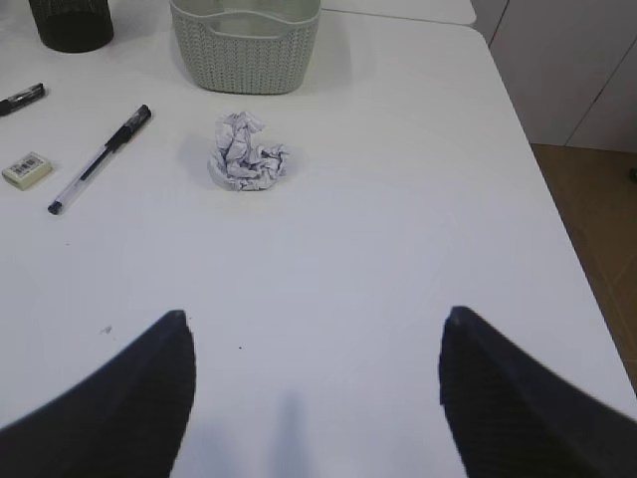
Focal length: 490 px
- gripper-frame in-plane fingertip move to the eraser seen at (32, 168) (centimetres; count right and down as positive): (-24, 6)
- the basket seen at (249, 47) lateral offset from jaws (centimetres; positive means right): -6
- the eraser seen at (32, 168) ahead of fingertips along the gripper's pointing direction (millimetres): 310
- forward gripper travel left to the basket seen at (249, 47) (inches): 16
